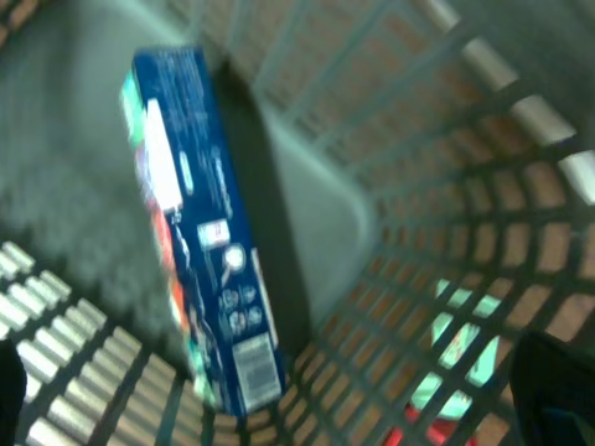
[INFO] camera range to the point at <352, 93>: 27.6 cm
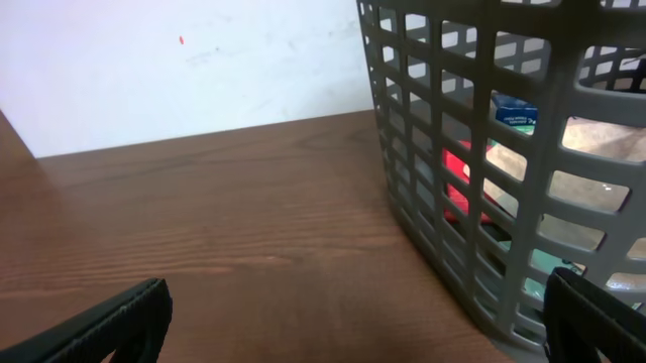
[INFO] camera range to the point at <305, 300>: 29.0 cm
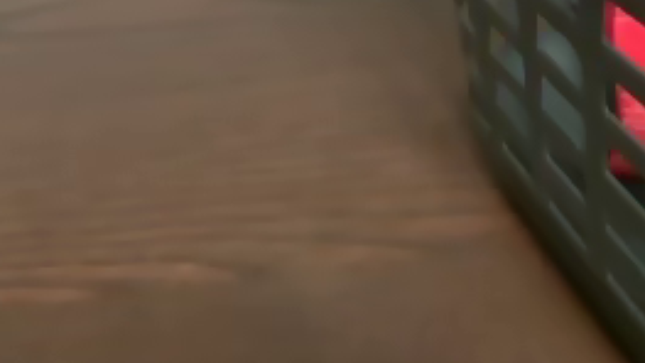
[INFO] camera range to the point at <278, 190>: 37.2 cm
